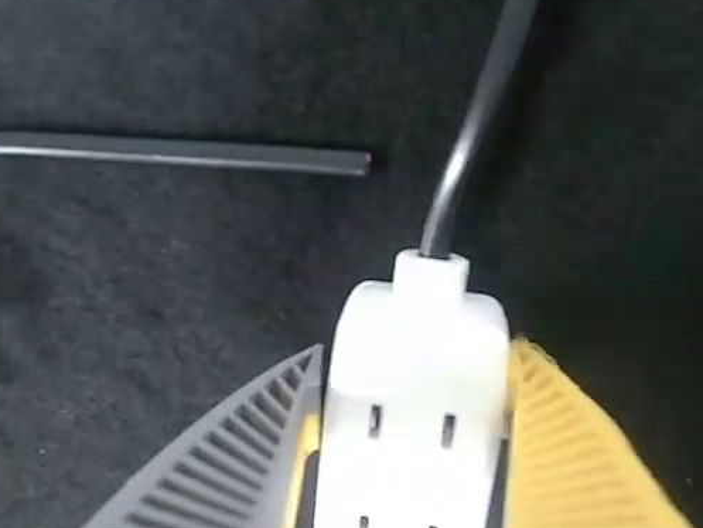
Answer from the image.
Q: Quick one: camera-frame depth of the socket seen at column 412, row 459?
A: Around 106 millimeters.
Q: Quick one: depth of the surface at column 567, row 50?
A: Around 107 millimeters.
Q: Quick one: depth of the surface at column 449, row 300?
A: Around 104 millimeters.
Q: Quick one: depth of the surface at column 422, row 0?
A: Around 108 millimeters.
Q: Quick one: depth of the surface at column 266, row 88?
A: Around 116 millimeters.
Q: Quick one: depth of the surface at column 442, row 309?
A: Around 104 millimeters.
